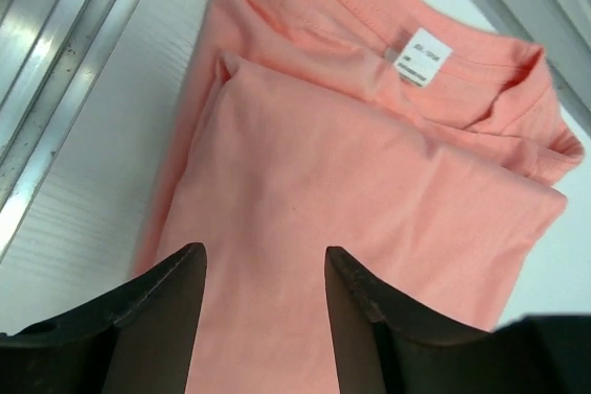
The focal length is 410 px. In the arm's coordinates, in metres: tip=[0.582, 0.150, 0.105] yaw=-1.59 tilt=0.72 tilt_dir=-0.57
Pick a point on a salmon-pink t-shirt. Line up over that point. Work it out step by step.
Salmon-pink t-shirt: at (307, 151)
Where the gripper would land: (219, 209)
Gap right in the image ≈ 0.043 m
Gap up in the image ≈ 0.027 m
Image right, in the arm's axes = (cos(yaw), sin(yaw)) = (cos(-1.59), sin(-1.59)) = (-0.019, -1.000)
Image up, in the arm's axes = (-sin(yaw), cos(yaw)) = (1.000, -0.019)
Move = gap right × image right + gap up × image up = 0.043 × (-0.019, -1.000) + 0.027 × (1.000, -0.019) = (0.026, -0.044) m
New position = tip + move = (0.582, 0.150) + (0.026, -0.044) = (0.608, 0.106) m
Distance to move = √(0.026² + (-0.044)²) = 0.051 m
Lined up before moving (within 0.02 m)? 0.051 ≥ 0.02, so no
